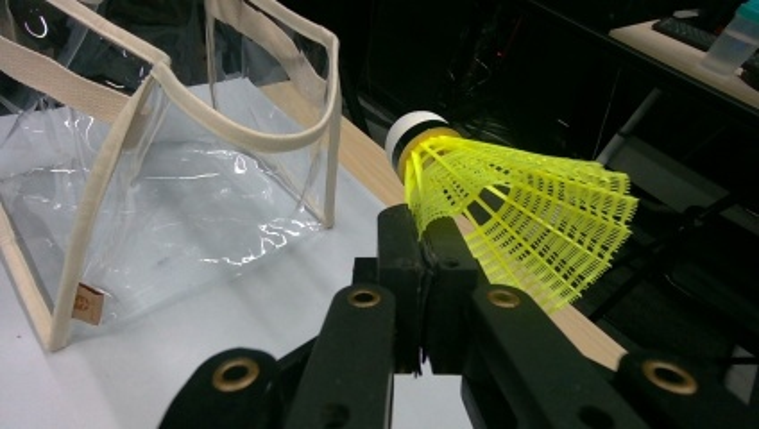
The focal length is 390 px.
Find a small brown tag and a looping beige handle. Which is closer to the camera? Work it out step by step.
Small brown tag: at (86, 304), depth ≈ 26.4 cm
Looping beige handle: at (240, 131), depth ≈ 17.7 cm
Depths: 17.7 < 26.4
Closer to the camera: looping beige handle
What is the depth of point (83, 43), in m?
0.30
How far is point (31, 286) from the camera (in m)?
0.29
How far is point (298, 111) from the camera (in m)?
0.55
